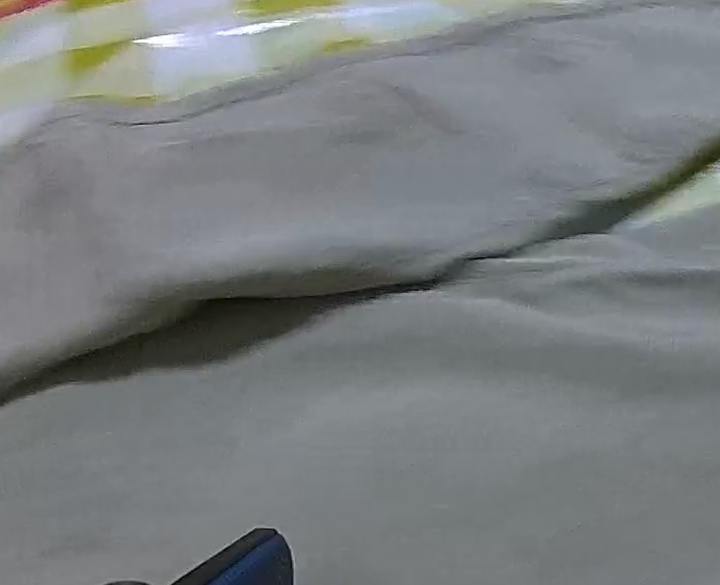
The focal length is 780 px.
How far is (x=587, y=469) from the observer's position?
0.638 feet

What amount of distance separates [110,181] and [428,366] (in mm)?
157

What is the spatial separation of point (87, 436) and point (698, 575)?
6.87 inches

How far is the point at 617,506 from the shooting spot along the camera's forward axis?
0.606ft

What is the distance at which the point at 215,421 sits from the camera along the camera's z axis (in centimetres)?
22.0

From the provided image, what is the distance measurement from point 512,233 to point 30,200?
0.197 meters

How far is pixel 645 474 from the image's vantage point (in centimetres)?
19.1

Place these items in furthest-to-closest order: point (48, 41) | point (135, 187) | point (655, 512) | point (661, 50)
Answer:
point (48, 41) > point (661, 50) > point (135, 187) > point (655, 512)

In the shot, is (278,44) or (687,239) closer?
(687,239)

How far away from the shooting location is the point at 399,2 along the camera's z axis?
0.469 meters

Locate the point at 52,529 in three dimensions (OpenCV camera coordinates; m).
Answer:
(-0.090, 0.063, 0.200)

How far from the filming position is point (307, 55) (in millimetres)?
412

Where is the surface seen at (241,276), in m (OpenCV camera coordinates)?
(-0.038, -0.005, 0.245)

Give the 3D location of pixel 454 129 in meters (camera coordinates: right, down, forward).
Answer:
(0.039, -0.071, 0.333)

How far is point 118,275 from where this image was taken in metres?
0.244

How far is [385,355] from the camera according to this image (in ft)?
0.731

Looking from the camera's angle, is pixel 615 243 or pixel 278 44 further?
pixel 278 44

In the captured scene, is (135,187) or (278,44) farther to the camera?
(278,44)

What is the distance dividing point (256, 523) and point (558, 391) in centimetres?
9.2

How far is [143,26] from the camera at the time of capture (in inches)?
18.89

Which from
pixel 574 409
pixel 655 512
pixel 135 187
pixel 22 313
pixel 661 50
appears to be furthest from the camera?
pixel 661 50

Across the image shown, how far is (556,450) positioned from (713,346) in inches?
2.55
